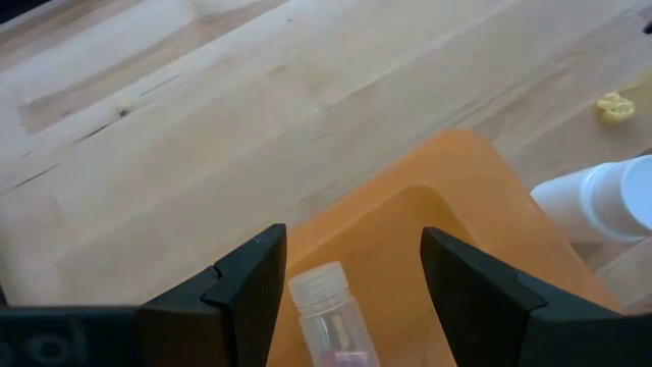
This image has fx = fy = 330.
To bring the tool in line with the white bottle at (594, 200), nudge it right.
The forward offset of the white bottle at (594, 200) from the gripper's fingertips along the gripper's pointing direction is 51 mm.
